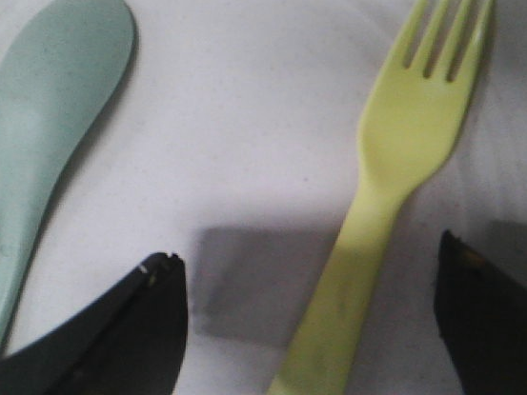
[request] In Hebrew reading order, which of the fork at (415,108) or the spoon at (64,66) would be read first?
[a] the fork [b] the spoon
[reply] a
[request] With x increasing to the right across the image, is the x-coordinate of the fork at (415,108) less than that of the spoon at (64,66)?
[a] yes [b] no
[reply] b
